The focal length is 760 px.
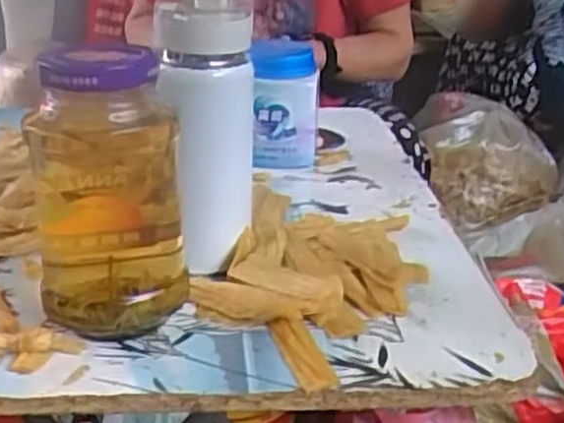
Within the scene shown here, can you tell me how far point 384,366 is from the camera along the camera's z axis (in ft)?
1.535

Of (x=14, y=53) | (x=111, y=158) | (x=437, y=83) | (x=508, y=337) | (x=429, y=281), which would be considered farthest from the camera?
(x=437, y=83)

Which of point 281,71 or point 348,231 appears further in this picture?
point 281,71

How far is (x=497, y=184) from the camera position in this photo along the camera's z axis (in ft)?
5.669

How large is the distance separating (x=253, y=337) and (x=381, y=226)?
0.616ft

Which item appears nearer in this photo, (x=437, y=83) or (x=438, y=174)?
(x=438, y=174)

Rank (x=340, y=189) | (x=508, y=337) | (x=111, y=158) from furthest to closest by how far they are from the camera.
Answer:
(x=340, y=189) → (x=508, y=337) → (x=111, y=158)

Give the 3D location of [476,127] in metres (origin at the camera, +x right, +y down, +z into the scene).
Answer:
(0.450, -0.194, 1.762)

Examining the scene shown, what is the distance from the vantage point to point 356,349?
482 mm

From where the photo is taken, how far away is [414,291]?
548 mm

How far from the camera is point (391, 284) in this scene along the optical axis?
20.85 inches

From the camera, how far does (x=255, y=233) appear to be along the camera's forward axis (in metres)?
0.579

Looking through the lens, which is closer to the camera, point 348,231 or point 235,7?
point 235,7

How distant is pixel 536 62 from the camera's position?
1.733 metres

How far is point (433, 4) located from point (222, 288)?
236.1 cm

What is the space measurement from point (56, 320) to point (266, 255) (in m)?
0.162

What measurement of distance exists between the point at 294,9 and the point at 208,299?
2.442 ft

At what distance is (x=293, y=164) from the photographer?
777 millimetres

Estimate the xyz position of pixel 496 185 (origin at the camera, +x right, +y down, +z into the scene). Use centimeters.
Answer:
(48.6, -5.9, 173.2)

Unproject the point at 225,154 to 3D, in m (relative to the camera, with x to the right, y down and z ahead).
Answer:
(-0.047, -0.047, 0.625)

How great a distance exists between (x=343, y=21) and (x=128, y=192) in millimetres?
840

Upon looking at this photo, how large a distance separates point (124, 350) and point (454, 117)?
146.2 centimetres

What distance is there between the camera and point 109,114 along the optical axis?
42.0 centimetres
